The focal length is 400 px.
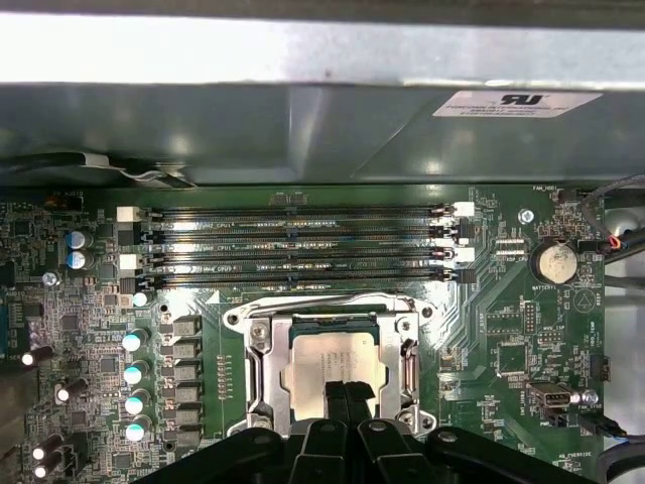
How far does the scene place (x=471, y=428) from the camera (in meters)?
0.20

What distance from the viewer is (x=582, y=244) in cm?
20.2

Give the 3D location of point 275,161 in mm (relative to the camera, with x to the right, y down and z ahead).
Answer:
(-18, -34, 159)

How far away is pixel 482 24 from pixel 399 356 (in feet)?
0.49

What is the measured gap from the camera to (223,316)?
0.19 meters

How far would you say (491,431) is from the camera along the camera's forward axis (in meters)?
0.20

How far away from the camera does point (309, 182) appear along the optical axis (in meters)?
0.19

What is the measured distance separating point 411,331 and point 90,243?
0.15m

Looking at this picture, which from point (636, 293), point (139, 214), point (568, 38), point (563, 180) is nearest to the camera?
point (568, 38)

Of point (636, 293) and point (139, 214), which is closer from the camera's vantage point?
point (139, 214)

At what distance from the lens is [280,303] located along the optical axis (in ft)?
0.62

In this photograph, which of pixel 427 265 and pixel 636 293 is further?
pixel 636 293

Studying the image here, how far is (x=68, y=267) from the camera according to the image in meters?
0.18

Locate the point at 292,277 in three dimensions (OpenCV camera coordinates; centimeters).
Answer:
(-1.3, 1.5, 19.0)

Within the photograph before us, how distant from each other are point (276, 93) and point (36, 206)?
0.512 ft

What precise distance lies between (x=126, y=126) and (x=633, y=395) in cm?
28.2

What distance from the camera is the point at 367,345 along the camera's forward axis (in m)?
0.19
